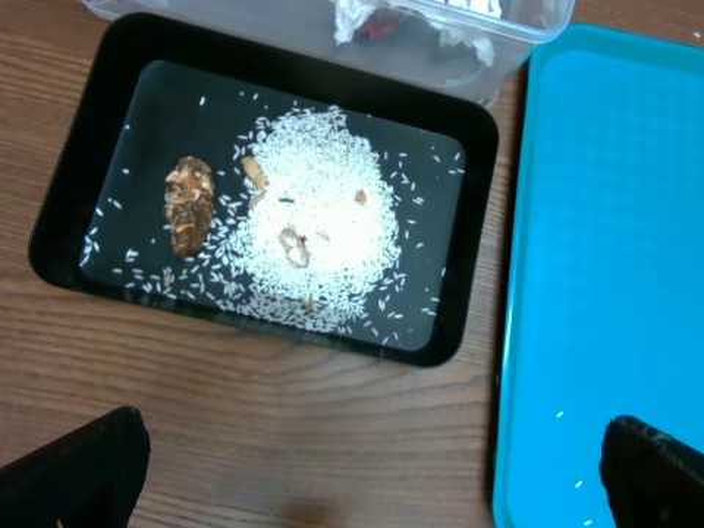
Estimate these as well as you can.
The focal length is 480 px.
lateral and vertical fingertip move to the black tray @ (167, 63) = Left: 15.2 cm / up: 5.3 cm.
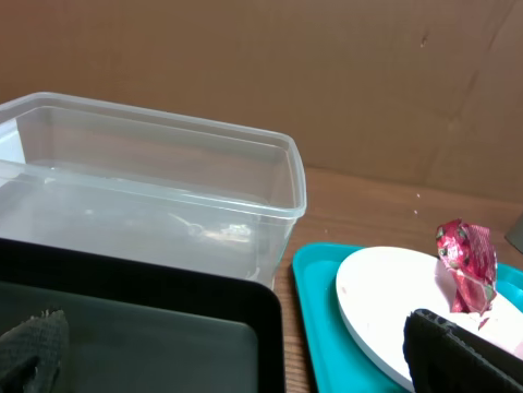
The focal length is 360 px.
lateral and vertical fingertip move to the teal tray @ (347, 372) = Right: 8.7 cm / down: 17.4 cm.
